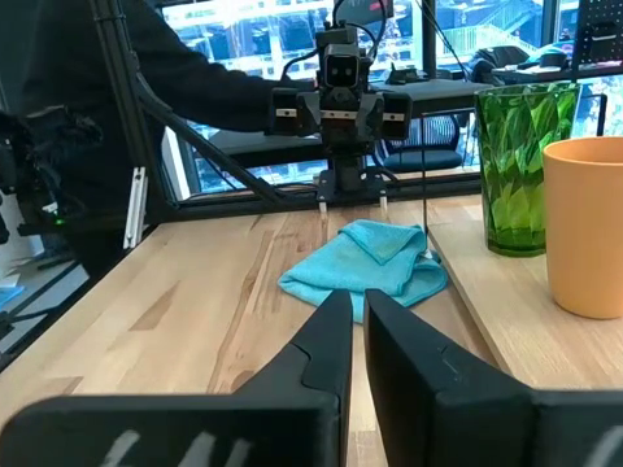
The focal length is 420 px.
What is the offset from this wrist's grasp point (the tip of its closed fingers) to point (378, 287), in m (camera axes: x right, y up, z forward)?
(0.061, -0.040, 0.355)

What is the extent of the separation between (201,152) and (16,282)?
2.847m

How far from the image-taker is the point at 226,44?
3.857 metres

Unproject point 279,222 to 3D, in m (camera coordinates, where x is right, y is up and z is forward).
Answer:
(-0.055, 0.019, 0.735)

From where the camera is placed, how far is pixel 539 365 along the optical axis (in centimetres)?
27.9

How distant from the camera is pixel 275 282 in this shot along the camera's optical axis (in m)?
0.534

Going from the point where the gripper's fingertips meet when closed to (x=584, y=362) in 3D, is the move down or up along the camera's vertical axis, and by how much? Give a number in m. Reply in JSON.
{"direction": "down", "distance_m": 0.068}

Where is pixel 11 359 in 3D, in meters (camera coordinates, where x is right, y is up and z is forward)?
(-0.312, -0.131, 0.438)

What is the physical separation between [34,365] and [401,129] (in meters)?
0.509

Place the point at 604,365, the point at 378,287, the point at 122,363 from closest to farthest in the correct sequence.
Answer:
the point at 604,365 < the point at 122,363 < the point at 378,287

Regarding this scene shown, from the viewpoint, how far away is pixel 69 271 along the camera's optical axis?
2.958m

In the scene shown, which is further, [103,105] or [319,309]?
[103,105]

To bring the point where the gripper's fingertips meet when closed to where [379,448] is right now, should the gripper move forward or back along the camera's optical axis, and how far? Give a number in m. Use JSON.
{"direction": "forward", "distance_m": 0.181}

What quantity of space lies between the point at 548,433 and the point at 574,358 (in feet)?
0.988

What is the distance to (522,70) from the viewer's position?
252.6cm

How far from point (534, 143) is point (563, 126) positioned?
0.097 feet

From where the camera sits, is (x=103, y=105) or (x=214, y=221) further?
(x=103, y=105)

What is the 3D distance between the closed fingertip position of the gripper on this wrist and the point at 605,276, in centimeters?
26.8

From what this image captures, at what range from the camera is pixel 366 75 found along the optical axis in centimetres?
56.2

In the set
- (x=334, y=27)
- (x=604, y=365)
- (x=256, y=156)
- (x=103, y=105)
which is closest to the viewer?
(x=604, y=365)

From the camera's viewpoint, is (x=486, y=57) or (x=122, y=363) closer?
(x=122, y=363)

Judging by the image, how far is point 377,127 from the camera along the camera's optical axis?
0.566m

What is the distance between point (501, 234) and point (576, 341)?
15.3cm

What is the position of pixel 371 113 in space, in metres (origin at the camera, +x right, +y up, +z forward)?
(0.081, 0.162, 0.566)

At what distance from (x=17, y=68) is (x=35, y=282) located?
1.458 m

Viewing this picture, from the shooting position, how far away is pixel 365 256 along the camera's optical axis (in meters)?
0.536

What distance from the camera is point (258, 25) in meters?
3.755
